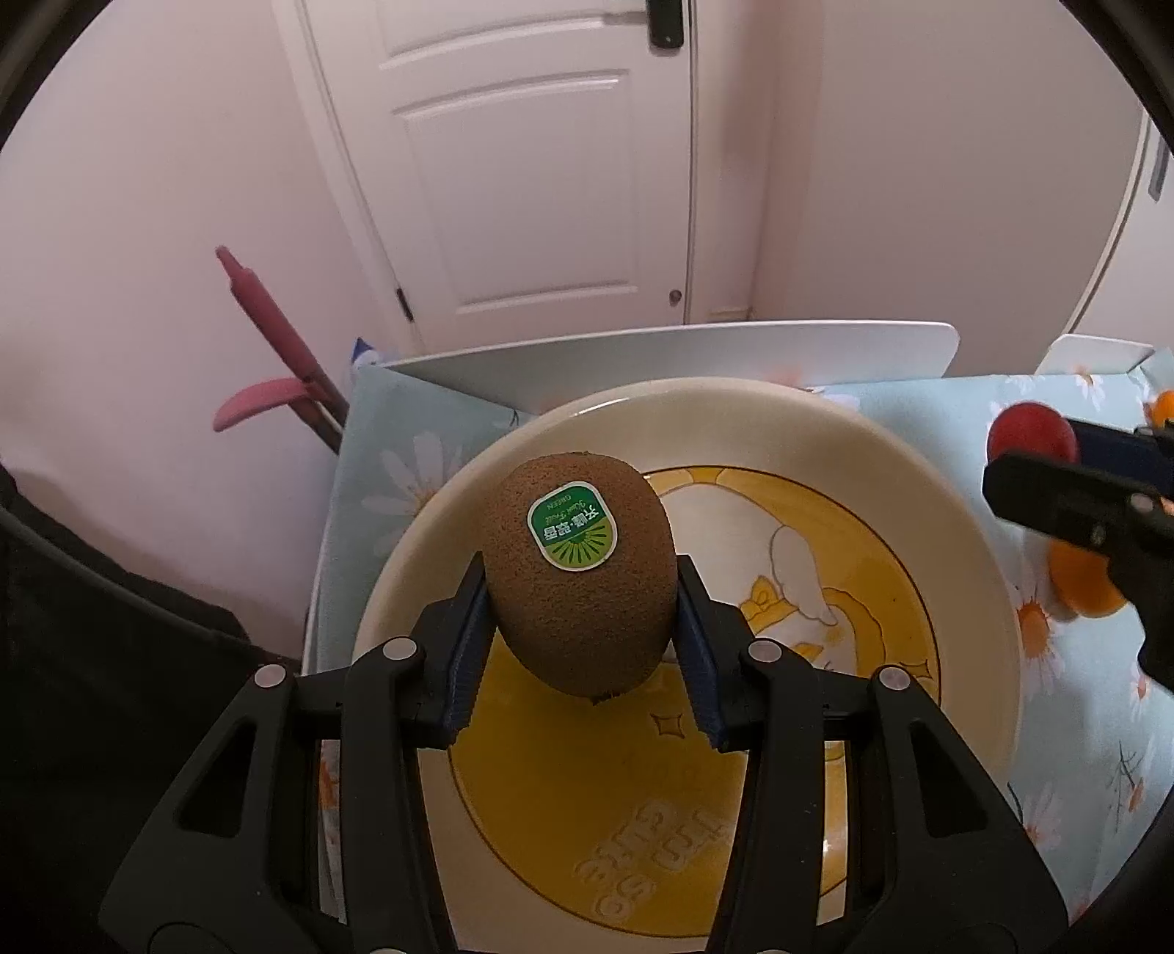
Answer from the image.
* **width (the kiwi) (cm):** 4.2
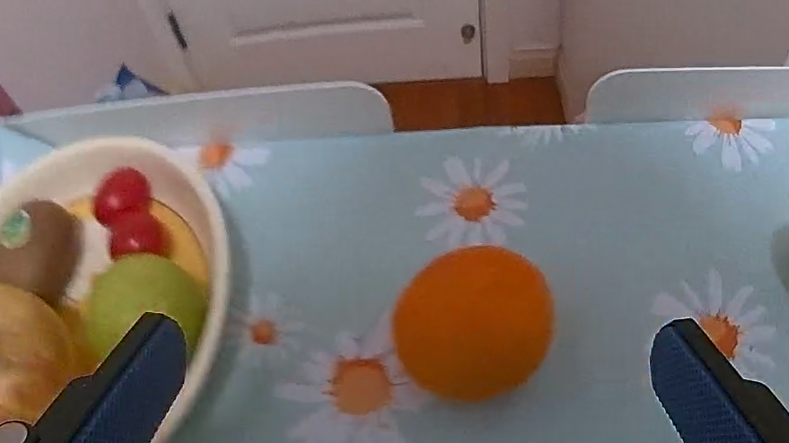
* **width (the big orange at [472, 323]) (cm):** 5.5
